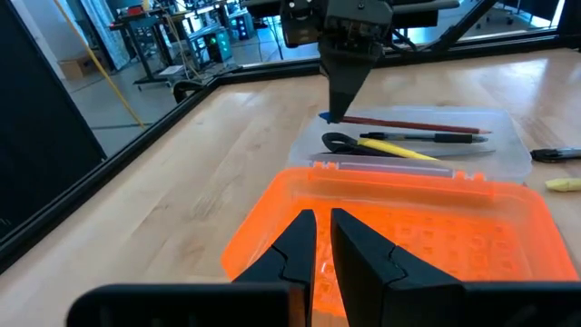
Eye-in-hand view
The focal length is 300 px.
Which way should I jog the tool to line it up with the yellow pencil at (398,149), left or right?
right
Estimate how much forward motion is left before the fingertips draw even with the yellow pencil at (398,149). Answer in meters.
around 0.204 metres
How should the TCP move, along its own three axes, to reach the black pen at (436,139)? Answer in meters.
0.159 metres right, 0.033 metres down, 0.242 metres forward
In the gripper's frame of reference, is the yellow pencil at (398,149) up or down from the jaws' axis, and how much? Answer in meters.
0.034 metres down
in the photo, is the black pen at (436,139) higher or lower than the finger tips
higher
